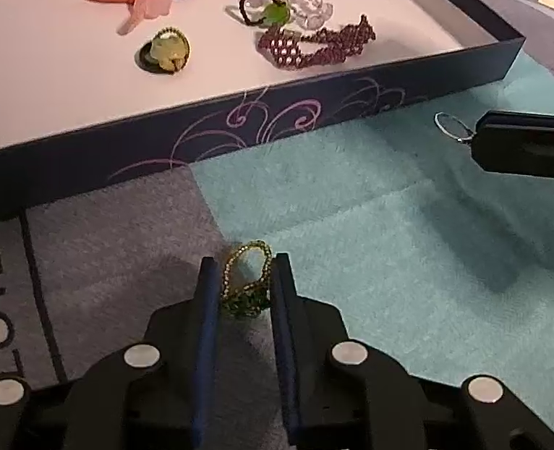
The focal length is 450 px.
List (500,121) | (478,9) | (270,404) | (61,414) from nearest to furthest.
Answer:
(61,414), (270,404), (500,121), (478,9)

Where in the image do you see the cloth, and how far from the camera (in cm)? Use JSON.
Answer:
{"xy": [383, 210], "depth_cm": 16.6}

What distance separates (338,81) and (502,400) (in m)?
0.126

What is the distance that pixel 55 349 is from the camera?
0.378ft

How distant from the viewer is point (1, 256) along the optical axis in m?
0.126

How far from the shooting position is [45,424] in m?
0.067

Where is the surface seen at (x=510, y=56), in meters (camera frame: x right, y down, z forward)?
(0.136, -0.090, 0.215)

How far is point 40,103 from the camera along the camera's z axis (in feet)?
0.528

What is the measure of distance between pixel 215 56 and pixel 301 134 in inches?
2.31

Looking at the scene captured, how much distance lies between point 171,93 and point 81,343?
10.9 cm

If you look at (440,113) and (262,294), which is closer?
(262,294)

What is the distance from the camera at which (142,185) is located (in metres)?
0.153

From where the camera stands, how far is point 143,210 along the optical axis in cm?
14.7

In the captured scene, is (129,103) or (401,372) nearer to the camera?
(401,372)

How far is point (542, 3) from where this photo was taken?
32.6cm

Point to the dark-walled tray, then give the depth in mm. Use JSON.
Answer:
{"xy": [65, 163], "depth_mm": 128}

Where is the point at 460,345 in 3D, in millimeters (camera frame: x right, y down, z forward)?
(63, 43, 141)

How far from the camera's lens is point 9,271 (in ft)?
0.406

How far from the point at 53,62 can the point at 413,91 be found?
16.8cm
